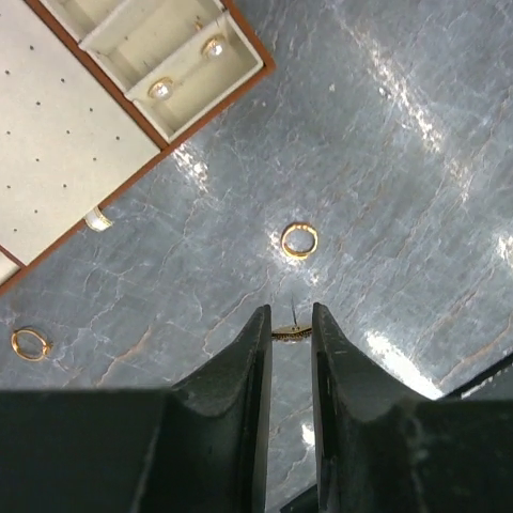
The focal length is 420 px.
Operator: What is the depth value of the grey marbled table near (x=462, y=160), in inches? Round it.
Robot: I'd say 9 inches.
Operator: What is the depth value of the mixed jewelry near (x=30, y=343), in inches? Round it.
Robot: I'd say 10 inches.
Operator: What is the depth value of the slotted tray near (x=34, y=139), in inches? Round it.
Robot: I'd say 7 inches.
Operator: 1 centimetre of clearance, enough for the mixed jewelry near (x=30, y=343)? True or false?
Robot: False.
